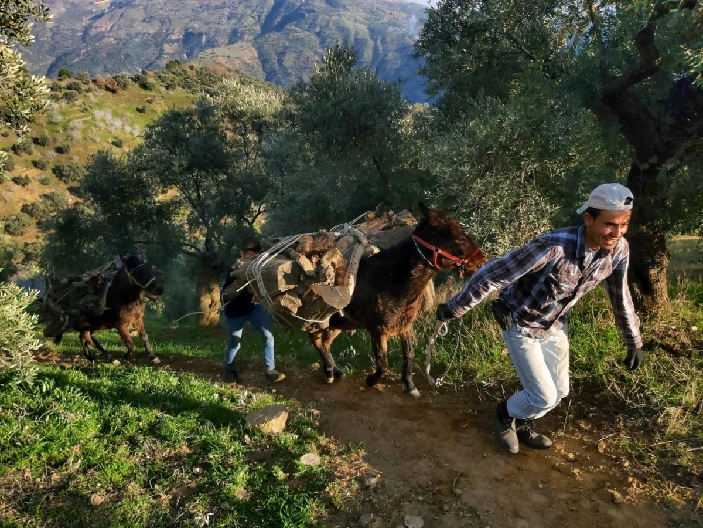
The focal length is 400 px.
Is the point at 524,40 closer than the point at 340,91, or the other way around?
the point at 524,40

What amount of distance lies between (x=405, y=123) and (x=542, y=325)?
10.5 meters

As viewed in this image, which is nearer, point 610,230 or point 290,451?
point 610,230

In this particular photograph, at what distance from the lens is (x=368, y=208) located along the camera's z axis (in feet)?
42.6

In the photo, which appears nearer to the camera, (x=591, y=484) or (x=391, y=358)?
(x=591, y=484)

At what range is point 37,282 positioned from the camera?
26.8m

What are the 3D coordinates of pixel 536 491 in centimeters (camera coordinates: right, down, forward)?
(170, 210, 368)

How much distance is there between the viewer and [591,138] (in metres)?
6.39

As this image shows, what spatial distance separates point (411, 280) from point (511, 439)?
2.23 metres

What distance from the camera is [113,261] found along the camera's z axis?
30.7 ft

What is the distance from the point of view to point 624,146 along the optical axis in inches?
264

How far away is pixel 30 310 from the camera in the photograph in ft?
42.2

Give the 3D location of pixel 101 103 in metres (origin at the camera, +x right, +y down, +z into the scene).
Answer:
(-32.86, -21.02, 52.31)

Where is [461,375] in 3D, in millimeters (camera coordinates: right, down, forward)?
(1615, 1641, 5863)

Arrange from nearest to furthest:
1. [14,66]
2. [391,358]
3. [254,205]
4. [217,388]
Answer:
[14,66] < [217,388] < [391,358] < [254,205]

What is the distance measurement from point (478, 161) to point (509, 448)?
462 centimetres

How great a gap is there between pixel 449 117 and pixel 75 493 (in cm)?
1020

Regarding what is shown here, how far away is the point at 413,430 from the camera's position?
4.92m

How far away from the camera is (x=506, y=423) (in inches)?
166

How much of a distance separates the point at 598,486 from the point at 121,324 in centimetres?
908

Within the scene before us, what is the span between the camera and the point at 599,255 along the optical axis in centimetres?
345

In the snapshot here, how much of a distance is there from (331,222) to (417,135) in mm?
4031

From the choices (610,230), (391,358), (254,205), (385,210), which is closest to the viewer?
(610,230)
